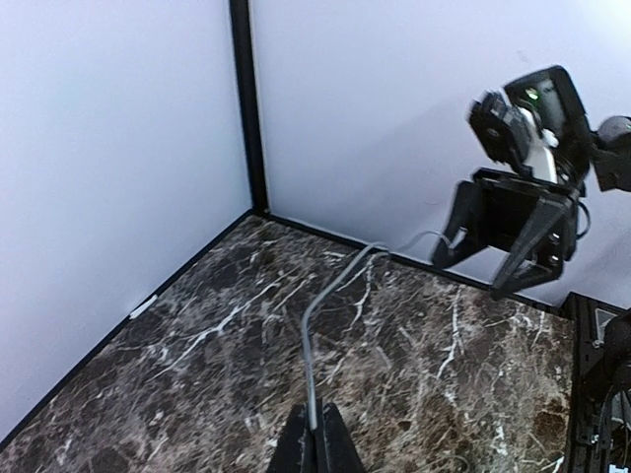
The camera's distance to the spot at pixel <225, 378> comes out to 44.3 centimetres.
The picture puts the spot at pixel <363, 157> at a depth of 61.9 centimetres.
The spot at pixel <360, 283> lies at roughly 58.3 centimetres from the camera.
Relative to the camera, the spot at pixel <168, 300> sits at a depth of 56.2 centimetres.
